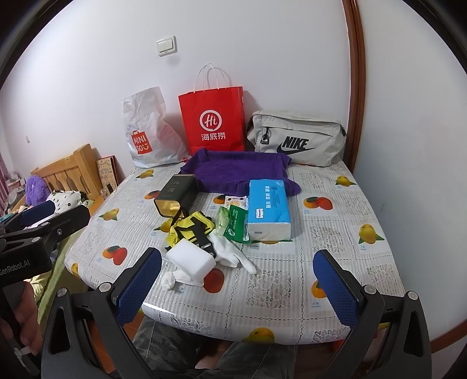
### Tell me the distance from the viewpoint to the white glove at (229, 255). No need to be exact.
13 in

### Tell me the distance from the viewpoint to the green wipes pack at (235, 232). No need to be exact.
14 in

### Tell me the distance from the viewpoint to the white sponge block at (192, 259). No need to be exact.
11 in

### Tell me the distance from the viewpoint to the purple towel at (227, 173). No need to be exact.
24 in

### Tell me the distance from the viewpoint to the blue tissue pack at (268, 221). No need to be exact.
14 in

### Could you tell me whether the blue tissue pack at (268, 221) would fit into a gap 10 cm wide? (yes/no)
yes

